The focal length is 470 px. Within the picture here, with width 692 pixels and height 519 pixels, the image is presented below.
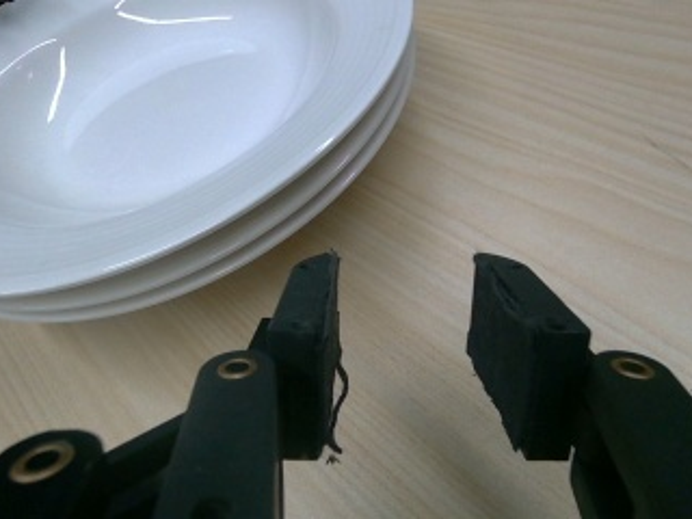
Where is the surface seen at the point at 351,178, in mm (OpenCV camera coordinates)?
(2, -25, 146)

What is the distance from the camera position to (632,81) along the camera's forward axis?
18.8 centimetres

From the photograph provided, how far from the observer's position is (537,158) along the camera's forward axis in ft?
0.58

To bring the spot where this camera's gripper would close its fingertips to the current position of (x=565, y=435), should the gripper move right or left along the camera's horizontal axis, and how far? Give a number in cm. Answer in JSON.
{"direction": "right", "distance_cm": 2.1}

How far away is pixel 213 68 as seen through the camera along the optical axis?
23.5cm

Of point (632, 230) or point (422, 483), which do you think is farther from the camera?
point (632, 230)

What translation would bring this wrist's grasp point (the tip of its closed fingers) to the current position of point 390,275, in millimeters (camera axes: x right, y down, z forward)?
(2, -1, 52)

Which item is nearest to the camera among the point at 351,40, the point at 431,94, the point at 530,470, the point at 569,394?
the point at 569,394

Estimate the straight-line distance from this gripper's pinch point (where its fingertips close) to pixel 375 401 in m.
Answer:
0.05

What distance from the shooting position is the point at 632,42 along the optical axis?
0.20 meters

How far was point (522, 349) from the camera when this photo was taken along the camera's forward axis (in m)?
0.07

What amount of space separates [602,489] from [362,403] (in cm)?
8.4

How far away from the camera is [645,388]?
0.203 feet

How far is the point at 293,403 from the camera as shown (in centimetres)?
7.5

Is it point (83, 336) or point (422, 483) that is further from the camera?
point (83, 336)

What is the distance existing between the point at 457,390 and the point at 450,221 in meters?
0.06

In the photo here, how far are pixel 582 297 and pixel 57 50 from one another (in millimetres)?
256

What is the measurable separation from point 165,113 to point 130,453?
0.20 m

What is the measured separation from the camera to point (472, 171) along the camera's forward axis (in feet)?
0.59

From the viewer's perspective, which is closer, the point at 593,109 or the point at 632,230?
the point at 632,230

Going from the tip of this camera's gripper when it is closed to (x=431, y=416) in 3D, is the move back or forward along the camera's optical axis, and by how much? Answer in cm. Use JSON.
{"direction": "forward", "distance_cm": 2.4}

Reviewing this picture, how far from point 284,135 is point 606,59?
150 millimetres

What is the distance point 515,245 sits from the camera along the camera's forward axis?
159 millimetres

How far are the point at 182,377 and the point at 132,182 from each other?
0.304 ft

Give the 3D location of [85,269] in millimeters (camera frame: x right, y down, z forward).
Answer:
(-66, 2, 122)

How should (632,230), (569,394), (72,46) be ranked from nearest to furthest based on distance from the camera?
(569,394)
(632,230)
(72,46)

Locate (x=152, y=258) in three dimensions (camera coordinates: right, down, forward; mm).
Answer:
(-48, 0, 119)
